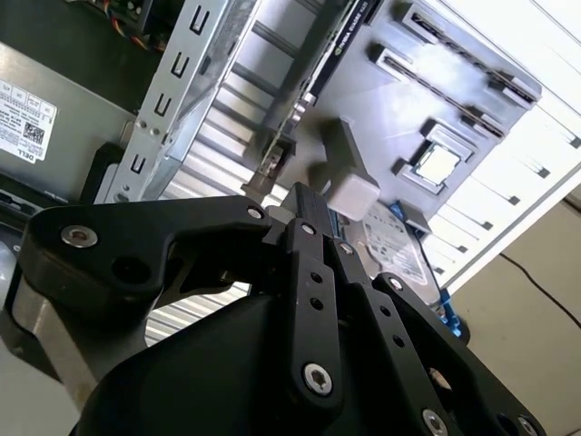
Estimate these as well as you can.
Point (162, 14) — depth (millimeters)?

I'd estimate 174 mm.

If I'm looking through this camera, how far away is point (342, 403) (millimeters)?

Roughly 61 mm from the viewpoint.

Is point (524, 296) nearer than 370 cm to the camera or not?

Yes

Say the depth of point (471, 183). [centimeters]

The depth is 38.8 cm.

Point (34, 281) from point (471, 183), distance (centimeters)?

That's roughly 40.8 cm.

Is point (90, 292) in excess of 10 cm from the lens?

No

